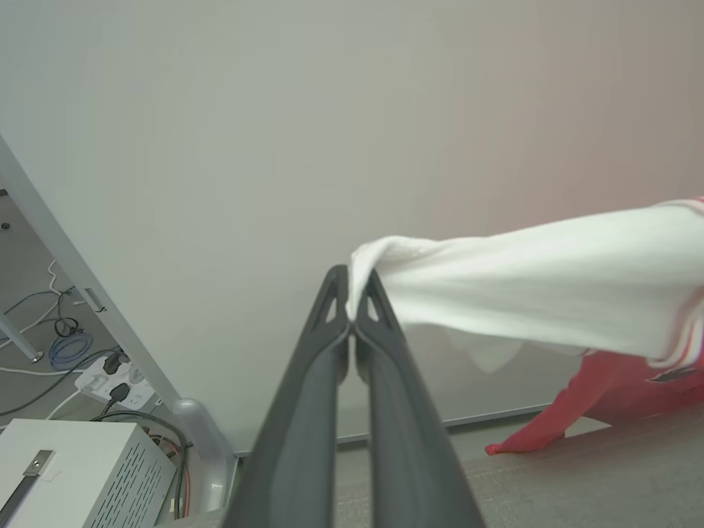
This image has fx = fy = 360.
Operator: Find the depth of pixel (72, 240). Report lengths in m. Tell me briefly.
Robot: 0.315 metres, roughly.
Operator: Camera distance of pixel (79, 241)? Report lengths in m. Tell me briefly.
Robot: It's roughly 0.317 metres from the lens.
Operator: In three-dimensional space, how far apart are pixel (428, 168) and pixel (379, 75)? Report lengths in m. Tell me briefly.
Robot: Close to 0.087 metres.
